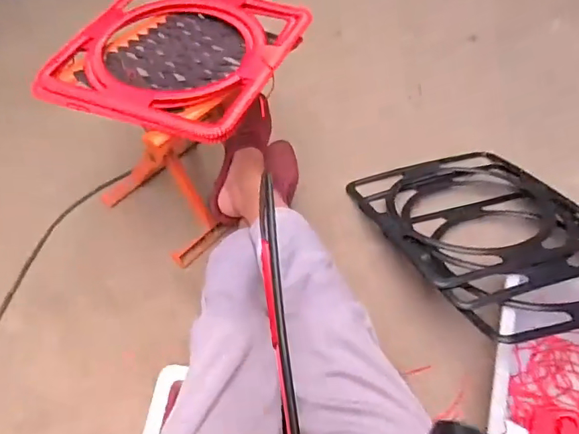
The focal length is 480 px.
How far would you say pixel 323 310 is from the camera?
19.79 inches

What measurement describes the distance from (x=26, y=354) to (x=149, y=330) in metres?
0.212

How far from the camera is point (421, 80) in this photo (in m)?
1.285

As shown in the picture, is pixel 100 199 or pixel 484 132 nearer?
pixel 100 199

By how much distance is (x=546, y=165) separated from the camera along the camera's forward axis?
1163mm

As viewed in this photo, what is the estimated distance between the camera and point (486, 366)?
0.790 metres

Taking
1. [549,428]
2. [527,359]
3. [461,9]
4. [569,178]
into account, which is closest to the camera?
[549,428]

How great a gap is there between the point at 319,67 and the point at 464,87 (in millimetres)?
349

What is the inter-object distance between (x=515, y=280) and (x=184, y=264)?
545mm

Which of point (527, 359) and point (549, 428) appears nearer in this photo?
point (549, 428)

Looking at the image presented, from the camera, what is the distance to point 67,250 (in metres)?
0.846

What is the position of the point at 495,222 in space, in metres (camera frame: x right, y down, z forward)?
(0.370, 0.010, 0.973)

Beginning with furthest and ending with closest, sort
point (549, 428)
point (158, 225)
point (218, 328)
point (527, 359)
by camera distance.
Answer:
point (158, 225), point (527, 359), point (549, 428), point (218, 328)

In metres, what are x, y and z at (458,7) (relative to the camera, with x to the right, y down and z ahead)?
(0.444, -0.571, 1.412)

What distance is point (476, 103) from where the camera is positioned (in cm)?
124.1

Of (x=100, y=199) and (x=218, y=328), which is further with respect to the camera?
(x=100, y=199)

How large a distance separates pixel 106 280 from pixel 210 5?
52.2 centimetres

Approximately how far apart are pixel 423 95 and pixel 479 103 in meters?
0.124

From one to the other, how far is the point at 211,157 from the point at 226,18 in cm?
33.5

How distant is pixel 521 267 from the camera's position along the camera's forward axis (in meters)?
0.839

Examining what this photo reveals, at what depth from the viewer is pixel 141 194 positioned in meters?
1.043

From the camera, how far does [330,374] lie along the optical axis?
1.478 ft

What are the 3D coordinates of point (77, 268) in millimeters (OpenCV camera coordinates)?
(-384, 95, 824)
